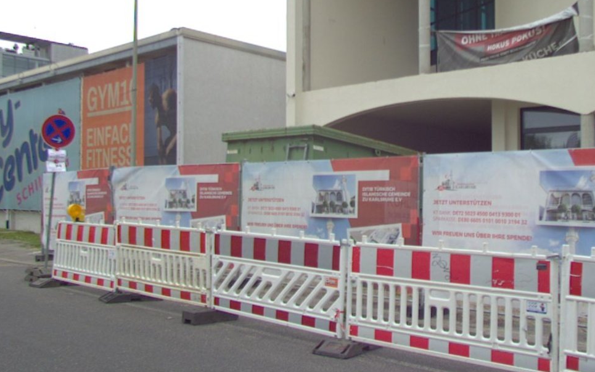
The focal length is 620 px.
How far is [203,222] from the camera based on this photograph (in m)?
10.6

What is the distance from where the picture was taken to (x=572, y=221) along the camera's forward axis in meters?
6.24

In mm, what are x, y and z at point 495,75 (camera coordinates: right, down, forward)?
(4785, -2584, 14488)

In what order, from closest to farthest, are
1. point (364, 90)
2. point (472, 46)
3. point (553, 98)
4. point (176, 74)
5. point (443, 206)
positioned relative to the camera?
point (443, 206) → point (553, 98) → point (472, 46) → point (364, 90) → point (176, 74)

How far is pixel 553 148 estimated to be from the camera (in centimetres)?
644

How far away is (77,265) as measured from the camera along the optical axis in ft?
32.7

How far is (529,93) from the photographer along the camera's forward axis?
1390cm

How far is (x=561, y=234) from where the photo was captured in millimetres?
6351

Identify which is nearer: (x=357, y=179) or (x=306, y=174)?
(x=357, y=179)

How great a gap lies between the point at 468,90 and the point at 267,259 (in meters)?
9.80

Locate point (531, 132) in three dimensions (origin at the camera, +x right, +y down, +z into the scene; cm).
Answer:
(615, -137, 1568)

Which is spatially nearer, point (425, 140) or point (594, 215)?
point (594, 215)

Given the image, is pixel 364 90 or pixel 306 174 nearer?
pixel 306 174

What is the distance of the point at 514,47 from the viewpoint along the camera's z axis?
14.4m

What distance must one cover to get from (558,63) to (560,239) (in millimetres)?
8359

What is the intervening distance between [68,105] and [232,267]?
71.5 feet

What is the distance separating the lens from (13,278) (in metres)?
12.0

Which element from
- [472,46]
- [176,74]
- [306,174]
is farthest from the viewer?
[176,74]

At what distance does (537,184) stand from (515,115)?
32.7ft

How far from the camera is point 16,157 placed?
107 ft

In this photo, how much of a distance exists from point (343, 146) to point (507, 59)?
525cm

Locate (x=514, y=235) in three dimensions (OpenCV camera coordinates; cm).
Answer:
(243, 53, 673)

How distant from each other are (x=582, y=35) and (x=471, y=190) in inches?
314
